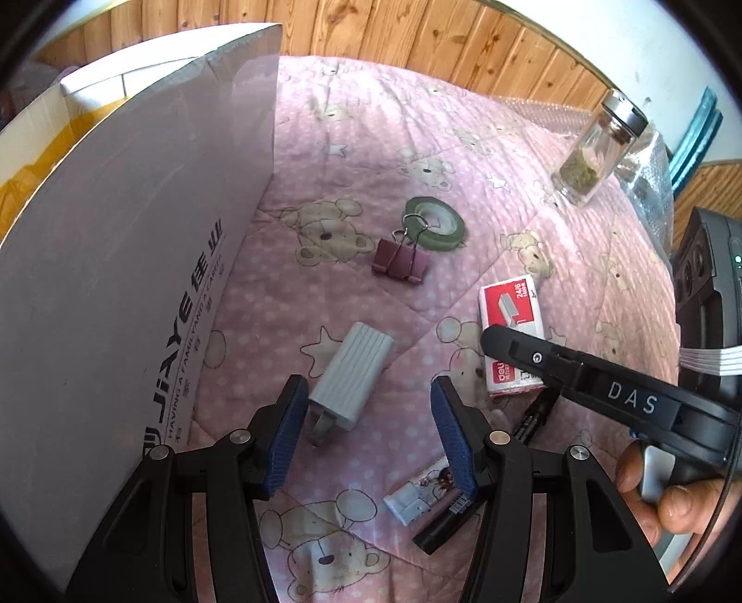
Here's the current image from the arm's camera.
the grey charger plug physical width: 2 centimetres
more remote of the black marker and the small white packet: The black marker
